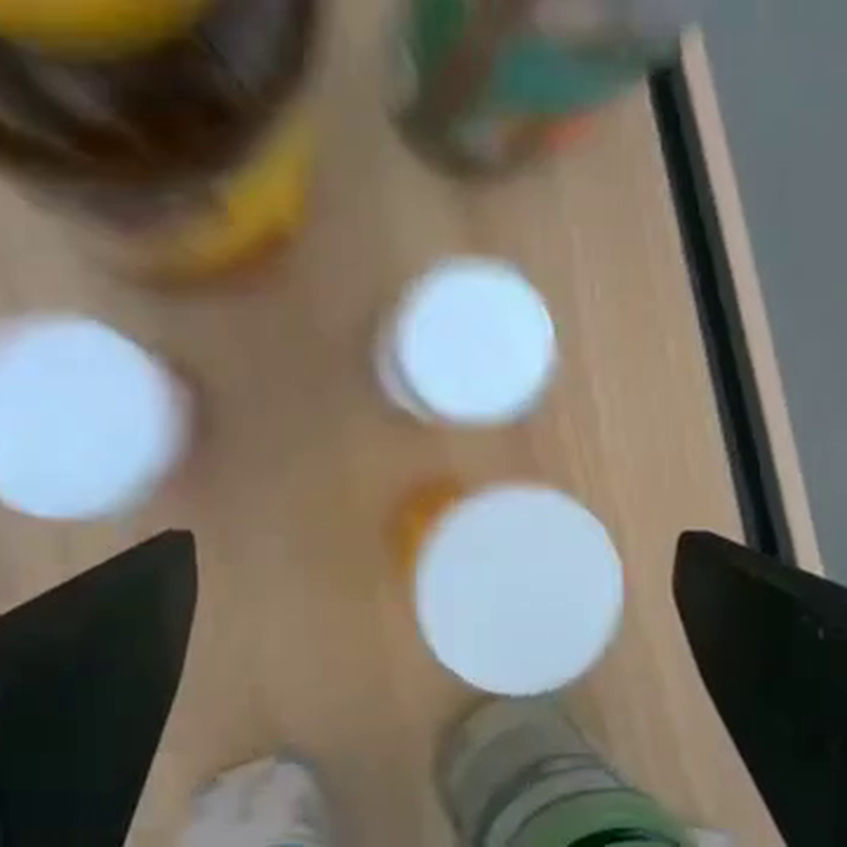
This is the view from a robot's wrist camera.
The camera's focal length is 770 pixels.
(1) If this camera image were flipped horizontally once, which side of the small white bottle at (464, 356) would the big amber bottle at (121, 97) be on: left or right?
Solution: right
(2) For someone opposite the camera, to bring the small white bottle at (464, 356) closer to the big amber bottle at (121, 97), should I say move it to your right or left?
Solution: right
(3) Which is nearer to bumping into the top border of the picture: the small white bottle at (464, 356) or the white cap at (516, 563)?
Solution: the small white bottle
